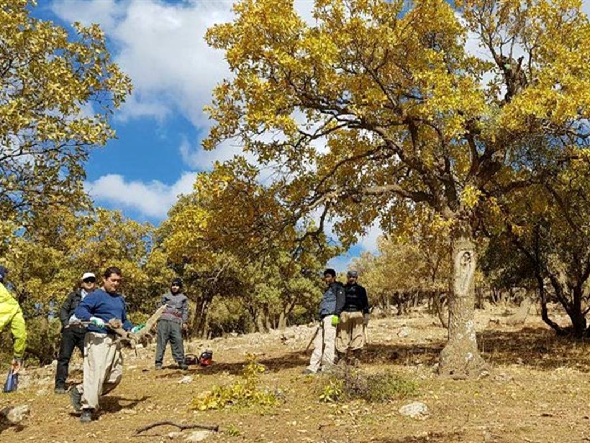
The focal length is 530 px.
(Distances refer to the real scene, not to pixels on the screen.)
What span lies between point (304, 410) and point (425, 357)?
693 cm

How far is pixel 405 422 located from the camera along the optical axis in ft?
22.7

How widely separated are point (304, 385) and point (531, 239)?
11135 mm

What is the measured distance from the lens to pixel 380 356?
47.1 feet

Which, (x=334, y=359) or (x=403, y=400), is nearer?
(x=403, y=400)

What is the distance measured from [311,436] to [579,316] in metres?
14.6

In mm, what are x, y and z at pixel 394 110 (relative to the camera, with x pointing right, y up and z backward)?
(2232, 2495, -11953)

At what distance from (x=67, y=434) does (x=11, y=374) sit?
3.44 meters

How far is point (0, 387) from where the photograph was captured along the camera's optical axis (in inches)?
527

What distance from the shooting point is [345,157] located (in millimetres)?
13951

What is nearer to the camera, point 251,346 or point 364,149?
point 364,149

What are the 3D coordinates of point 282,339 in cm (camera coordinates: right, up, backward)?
(-50, -476, -2157)

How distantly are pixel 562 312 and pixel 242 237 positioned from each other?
32367 mm

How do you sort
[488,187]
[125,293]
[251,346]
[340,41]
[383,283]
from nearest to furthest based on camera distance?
[340,41] < [488,187] < [251,346] < [125,293] < [383,283]

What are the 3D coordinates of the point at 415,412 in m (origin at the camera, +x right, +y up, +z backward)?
(1.65, -2.62, -7.34)

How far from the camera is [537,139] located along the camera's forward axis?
12353 millimetres

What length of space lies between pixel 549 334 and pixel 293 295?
2735 cm

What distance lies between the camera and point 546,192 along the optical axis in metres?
13.7

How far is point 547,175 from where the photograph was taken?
12.1m

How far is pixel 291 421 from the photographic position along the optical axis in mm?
7258

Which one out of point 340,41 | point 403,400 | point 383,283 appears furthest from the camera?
point 383,283

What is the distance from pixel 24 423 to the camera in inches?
312

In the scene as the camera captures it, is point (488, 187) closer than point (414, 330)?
Yes
